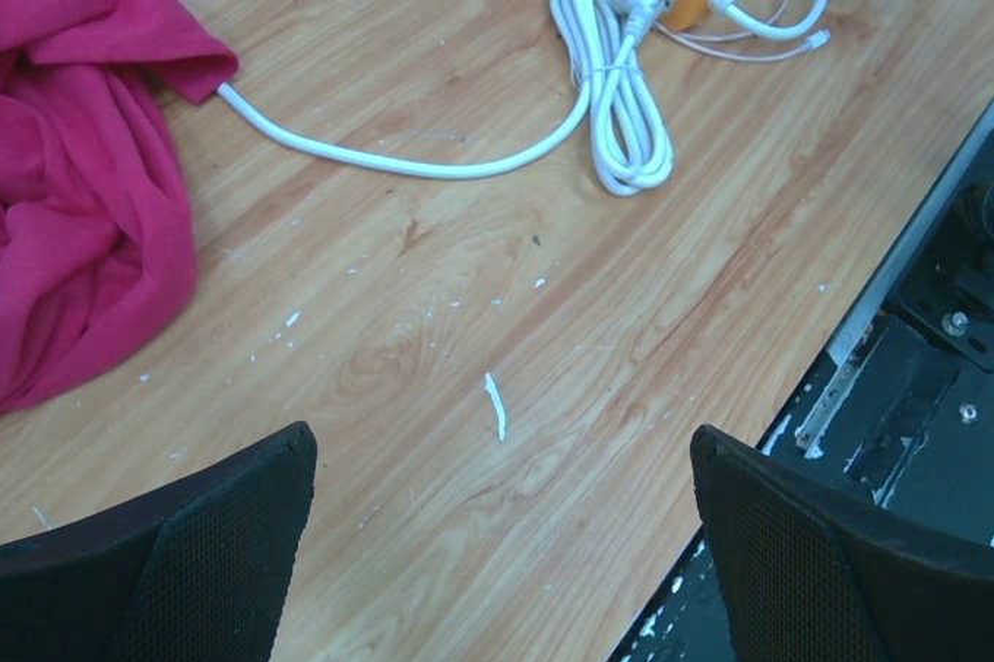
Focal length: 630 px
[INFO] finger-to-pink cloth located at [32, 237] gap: 0.233 m
